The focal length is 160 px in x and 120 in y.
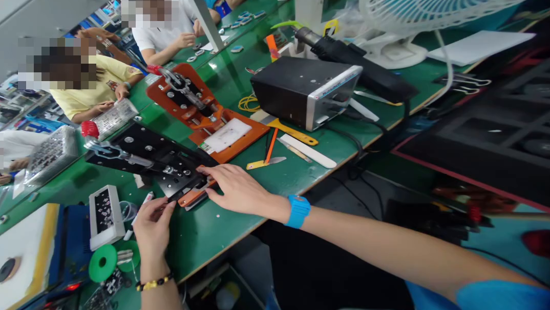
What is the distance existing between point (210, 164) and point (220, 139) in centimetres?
8.9

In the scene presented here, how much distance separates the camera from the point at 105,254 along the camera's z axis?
0.804 feet

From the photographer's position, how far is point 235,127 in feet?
1.31

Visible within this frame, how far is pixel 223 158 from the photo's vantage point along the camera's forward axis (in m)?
0.38

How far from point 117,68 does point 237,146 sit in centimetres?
97.3

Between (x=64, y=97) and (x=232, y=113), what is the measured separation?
1.00m

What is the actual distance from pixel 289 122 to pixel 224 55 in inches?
24.53

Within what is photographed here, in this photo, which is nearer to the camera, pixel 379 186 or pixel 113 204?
pixel 113 204

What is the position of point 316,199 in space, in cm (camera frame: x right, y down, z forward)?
(21.1, 33.2, 110.8)

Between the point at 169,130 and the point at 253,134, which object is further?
the point at 169,130

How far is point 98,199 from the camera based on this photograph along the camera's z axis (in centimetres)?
35.9

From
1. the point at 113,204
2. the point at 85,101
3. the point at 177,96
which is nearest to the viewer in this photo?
the point at 177,96

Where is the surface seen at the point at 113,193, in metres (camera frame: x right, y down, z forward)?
(-0.466, 0.161, 0.356)

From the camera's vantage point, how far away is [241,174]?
1.084 ft

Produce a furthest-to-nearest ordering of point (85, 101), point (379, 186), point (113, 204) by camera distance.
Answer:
point (379, 186) > point (85, 101) > point (113, 204)

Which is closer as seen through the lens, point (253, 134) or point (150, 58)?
point (253, 134)

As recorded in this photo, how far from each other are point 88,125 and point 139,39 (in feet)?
3.33

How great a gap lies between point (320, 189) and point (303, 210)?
32.56 inches

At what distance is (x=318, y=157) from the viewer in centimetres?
37.2

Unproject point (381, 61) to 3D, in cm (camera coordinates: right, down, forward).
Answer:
(22.4, -28.2, 45.4)

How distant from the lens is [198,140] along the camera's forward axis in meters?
0.41

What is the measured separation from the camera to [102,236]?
0.943ft

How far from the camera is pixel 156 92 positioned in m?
0.22
